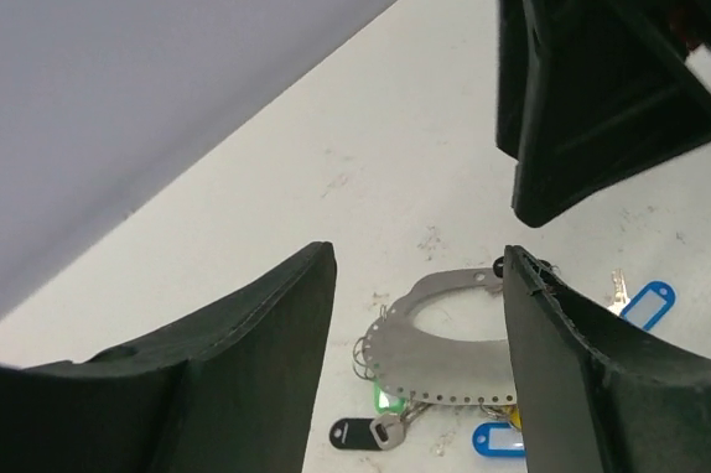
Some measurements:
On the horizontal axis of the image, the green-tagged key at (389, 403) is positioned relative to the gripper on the left.
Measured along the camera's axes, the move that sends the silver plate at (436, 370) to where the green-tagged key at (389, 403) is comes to 0.03 metres to the left, 0.02 metres down and 0.01 metres back.
